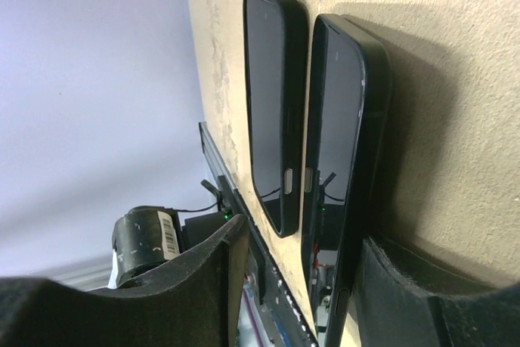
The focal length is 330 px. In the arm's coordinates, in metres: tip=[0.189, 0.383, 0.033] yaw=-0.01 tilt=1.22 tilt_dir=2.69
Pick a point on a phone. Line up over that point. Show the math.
Phone: pixel (276, 26)
Where the gripper would land: (316, 216)
Gap right in the image: about -0.053 m
Gap up in the image: about 0.078 m
Image right, in the arm's axes = (cos(yaw), sin(yaw)) = (cos(-0.01), sin(-0.01)) = (1.000, -0.010)
Image up, in the arm's axes = (-sin(yaw), cos(yaw)) = (0.010, 1.000)
Move = gap right * image right + gap up * image up = -0.053 * (1.000, -0.010) + 0.078 * (0.010, 1.000) = (-0.052, 0.079) m
Target = tip + move = (0.189, 0.383) + (-0.052, 0.079) = (0.137, 0.462) m
Length of the move = sqrt((-0.052)^2 + 0.079^2) = 0.095 m
Lined up before moving (within 0.02 m)? 0.095 >= 0.02, so no
